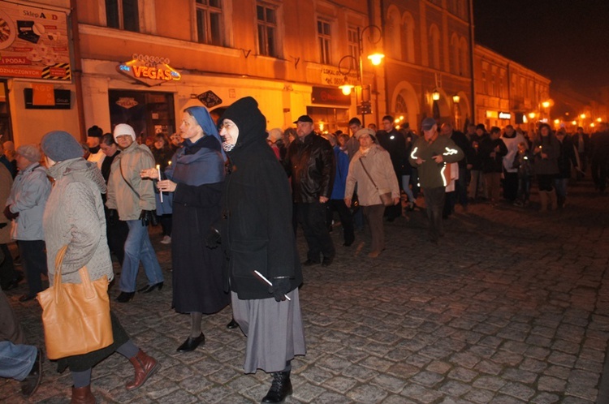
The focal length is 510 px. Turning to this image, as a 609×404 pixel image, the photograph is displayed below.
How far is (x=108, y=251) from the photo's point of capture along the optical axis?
3553 millimetres

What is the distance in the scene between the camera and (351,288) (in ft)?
19.9

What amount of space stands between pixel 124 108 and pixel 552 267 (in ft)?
36.2

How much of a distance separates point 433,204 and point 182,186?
513 cm

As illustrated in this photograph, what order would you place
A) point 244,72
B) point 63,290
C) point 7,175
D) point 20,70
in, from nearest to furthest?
1. point 63,290
2. point 7,175
3. point 20,70
4. point 244,72

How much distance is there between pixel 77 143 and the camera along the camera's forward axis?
3711 mm

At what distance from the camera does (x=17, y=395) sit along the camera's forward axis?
12.4ft

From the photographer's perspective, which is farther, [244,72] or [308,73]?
[308,73]

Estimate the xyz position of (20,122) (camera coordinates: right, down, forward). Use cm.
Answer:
(-633, -178, 1134)

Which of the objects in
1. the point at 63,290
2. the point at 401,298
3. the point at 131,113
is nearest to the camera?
the point at 63,290

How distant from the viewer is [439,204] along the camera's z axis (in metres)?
8.27

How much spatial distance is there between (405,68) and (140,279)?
2265 cm

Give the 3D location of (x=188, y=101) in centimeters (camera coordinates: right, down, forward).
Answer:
(-338, -295, 1486)

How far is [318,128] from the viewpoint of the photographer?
741 inches

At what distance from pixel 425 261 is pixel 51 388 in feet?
16.4

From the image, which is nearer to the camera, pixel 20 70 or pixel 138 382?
pixel 138 382

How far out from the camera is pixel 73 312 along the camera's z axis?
129 inches

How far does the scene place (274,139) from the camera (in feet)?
32.3

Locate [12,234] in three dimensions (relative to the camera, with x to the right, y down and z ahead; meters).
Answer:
(-3.48, 0.38, 6.07)

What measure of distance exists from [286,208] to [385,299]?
2.71 metres

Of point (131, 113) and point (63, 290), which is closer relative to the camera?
point (63, 290)

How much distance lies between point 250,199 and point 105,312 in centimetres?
124

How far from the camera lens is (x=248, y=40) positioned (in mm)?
16703
